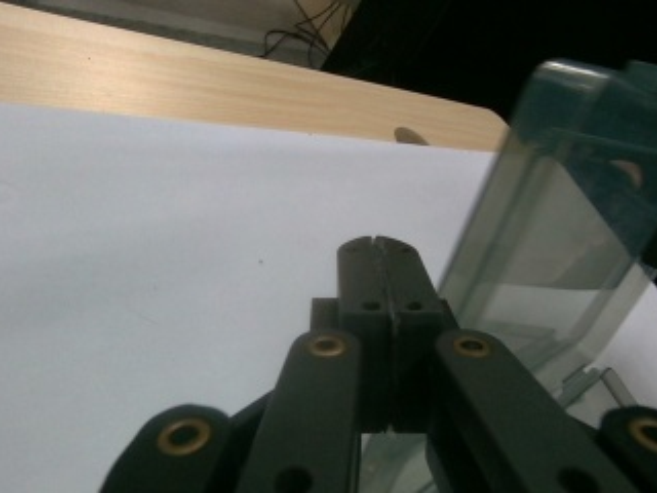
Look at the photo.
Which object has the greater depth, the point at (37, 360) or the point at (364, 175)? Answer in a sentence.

Between the point at (364, 175) and the point at (37, 360), the one that lies farther from the camera is the point at (364, 175).

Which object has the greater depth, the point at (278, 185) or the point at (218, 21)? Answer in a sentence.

Between the point at (218, 21) and the point at (278, 185), the one that lies farther from the camera is the point at (218, 21).

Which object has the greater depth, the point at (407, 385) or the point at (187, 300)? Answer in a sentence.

Between the point at (187, 300) and the point at (407, 385), the one that lies farther from the camera is the point at (187, 300).

